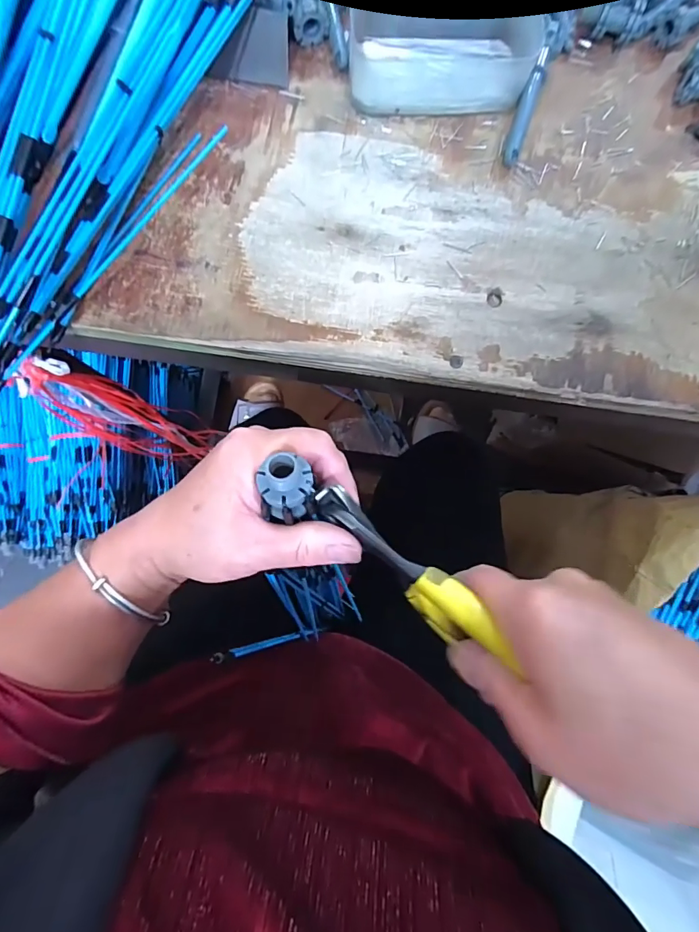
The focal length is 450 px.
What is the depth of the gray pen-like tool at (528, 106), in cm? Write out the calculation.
Opposite edges: (546, 44), (505, 167)
Physical size across the line of sight ≈ 8.6 cm
Apparent size = √((546 - 505)² + (167 - 44)²) = 130 px
Depth = focal length · physical size / apparent size = 450 · 8.6 / 130 = 29.8 cm
